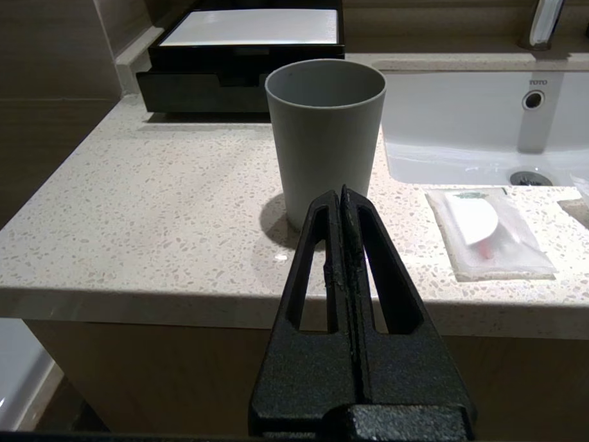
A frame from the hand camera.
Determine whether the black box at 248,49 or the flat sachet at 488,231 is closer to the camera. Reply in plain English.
The black box at 248,49 and the flat sachet at 488,231 differ in depth, and the closer of them is the flat sachet.
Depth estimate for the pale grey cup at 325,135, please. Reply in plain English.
The camera is separated from the pale grey cup at 325,135 by 0.244m.
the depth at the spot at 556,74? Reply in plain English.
The distance from the camera to the spot at 556,74 is 0.575m.
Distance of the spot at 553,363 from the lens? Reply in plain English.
Looking through the camera, the spot at 553,363 is about 0.308m away.
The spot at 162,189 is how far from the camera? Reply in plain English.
The distance between the lens and the spot at 162,189 is 0.369m.
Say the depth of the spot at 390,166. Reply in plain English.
The camera sees the spot at 390,166 at a depth of 0.615m.
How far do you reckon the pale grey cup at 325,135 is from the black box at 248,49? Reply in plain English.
The distance from the pale grey cup at 325,135 to the black box at 248,49 is 0.256m.
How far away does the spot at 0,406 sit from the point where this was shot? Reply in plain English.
The spot at 0,406 lies at roughly 0.465m from the camera.
